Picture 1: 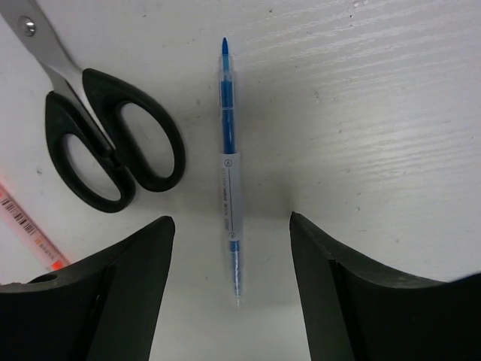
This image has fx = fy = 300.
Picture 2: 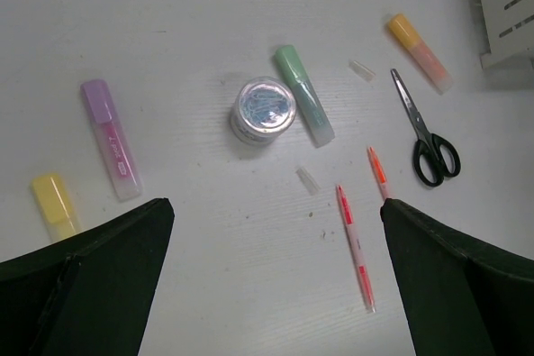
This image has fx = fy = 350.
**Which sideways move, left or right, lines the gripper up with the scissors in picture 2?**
right

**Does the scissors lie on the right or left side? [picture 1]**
left

